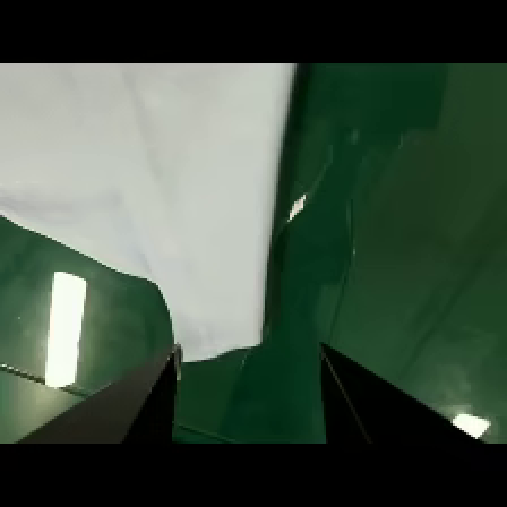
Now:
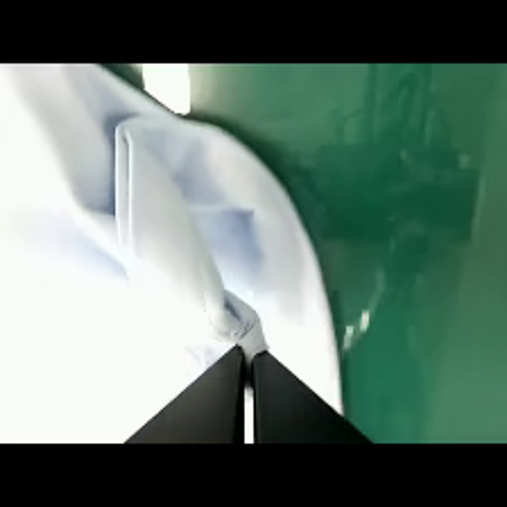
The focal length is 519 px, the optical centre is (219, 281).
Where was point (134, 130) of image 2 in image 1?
out of view
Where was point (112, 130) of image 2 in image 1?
out of view
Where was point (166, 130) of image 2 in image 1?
out of view
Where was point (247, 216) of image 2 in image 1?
out of view
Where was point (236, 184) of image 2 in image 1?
out of view
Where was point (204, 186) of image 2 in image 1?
out of view
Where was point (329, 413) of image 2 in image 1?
on the gripper
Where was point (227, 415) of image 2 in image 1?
on the gripper
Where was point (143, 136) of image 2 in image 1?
out of view
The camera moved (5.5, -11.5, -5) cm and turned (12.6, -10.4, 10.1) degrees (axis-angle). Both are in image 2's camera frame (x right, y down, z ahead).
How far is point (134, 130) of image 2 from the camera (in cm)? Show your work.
Match in image 1: out of view, so can't triangulate
Depth ~ 21.9 cm
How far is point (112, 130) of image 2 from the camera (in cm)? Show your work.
Match in image 1: out of view, so can't triangulate
Depth ~ 22.4 cm
